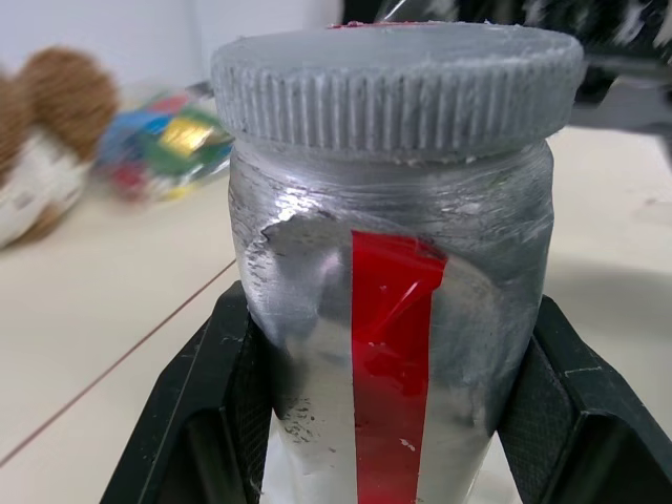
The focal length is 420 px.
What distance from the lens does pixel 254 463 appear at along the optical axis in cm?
7.0

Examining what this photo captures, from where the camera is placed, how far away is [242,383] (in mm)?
64

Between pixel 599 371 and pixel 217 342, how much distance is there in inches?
2.32

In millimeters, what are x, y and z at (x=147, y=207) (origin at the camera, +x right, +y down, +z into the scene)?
(-175, -41, 387)

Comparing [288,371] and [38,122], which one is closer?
[288,371]

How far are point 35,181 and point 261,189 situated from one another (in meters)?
0.30

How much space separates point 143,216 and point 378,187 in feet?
1.21

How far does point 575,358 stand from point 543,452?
15mm

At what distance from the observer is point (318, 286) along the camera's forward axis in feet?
0.20

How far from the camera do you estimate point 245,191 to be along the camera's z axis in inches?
2.45

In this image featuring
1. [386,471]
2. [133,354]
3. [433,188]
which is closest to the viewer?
[433,188]

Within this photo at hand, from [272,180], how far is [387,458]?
0.05 m

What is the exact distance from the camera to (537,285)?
0.06 meters

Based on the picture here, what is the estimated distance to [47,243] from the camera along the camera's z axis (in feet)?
1.12

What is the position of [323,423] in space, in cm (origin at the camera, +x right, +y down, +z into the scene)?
(-0.2, 3.0, 7.1)

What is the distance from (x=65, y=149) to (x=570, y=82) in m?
0.33

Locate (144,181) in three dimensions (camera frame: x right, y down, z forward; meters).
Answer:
(-0.177, -0.066, 0.386)

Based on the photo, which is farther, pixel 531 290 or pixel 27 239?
pixel 27 239

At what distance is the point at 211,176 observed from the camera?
42.1 centimetres

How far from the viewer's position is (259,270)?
2.48 inches

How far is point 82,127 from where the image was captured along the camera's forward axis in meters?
0.30

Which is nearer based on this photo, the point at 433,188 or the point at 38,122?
the point at 433,188

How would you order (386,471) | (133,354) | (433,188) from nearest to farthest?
(433,188)
(386,471)
(133,354)
